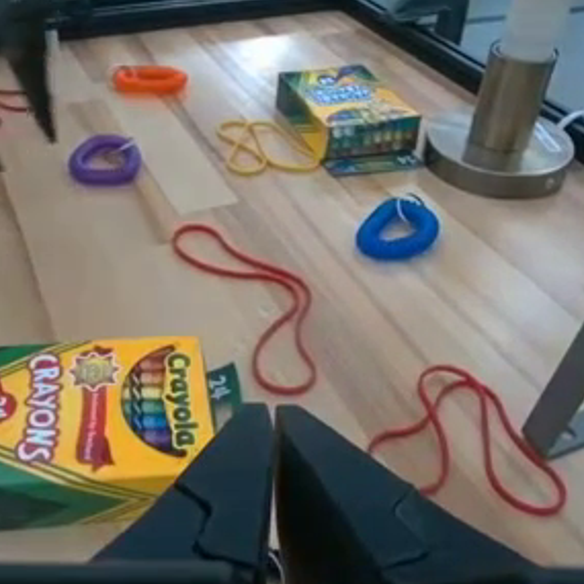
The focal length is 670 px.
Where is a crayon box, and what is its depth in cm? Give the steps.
Pixel: (85, 412)
Edge pixels: (73, 346), (85, 522)
Span in pixels = √((85 − 73)² + (522 − 346)²) = 176 px
True span ≈ 7.3 cm
Depth = focal length × true span / span in pixels = 670 × 7.3 / 176 = 27.8 cm
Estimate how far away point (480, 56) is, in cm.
56.5
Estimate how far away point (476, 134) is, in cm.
44.7
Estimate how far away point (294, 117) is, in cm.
49.3
